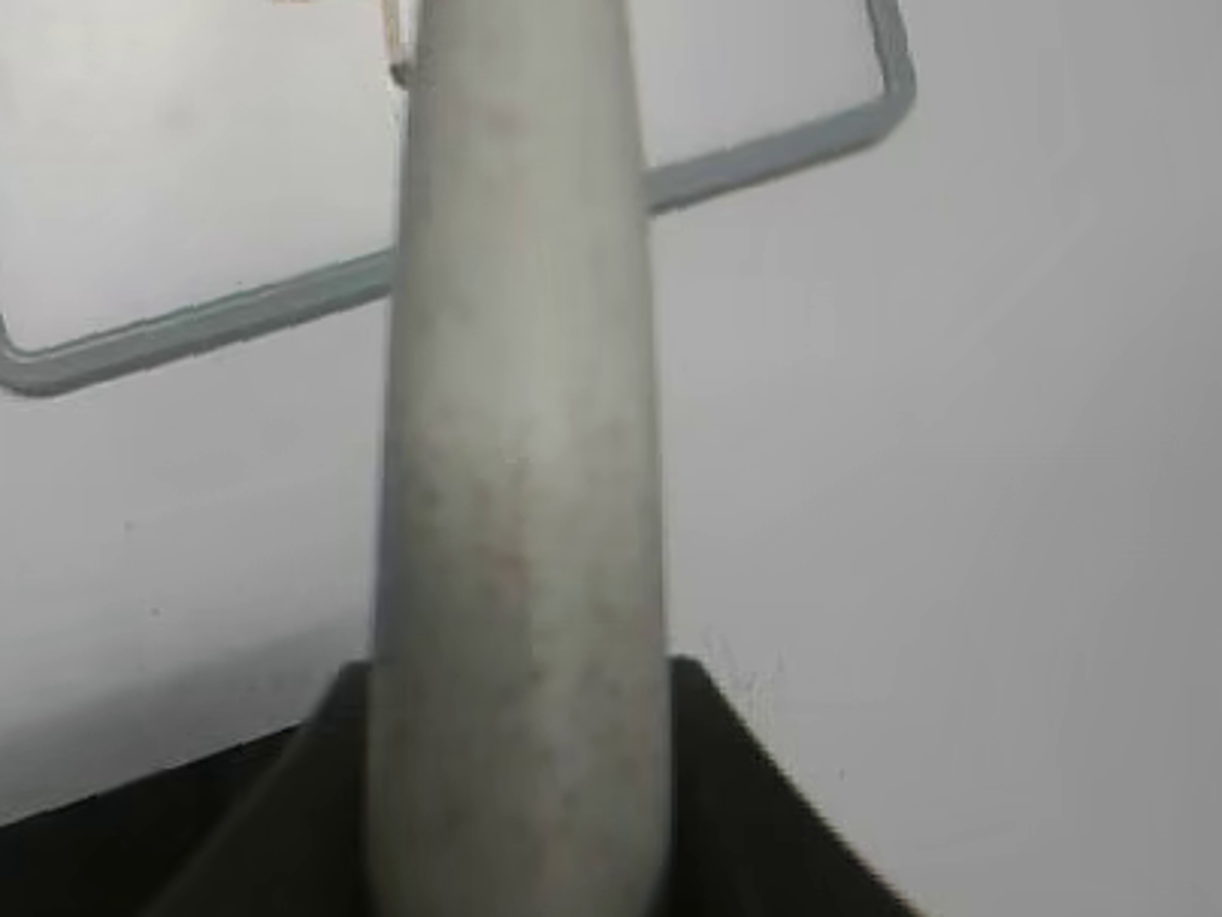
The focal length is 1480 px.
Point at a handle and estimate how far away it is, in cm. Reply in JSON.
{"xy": [509, 407], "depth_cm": 8.8}
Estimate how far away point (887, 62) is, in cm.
34.7
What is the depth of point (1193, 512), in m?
0.38
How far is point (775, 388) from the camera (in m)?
0.35
